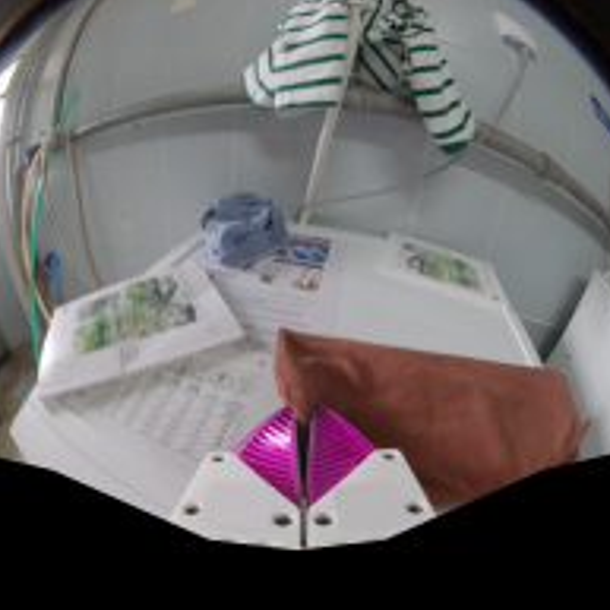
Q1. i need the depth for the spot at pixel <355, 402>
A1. around 8.1 in

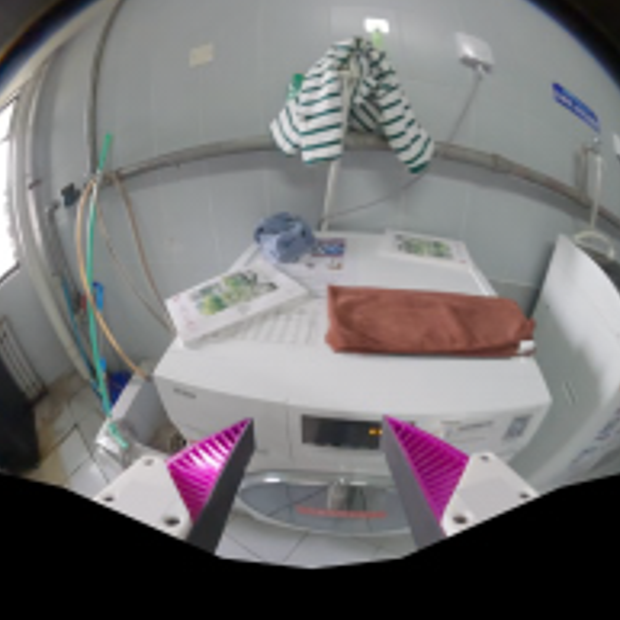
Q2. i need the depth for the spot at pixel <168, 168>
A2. around 28.7 in

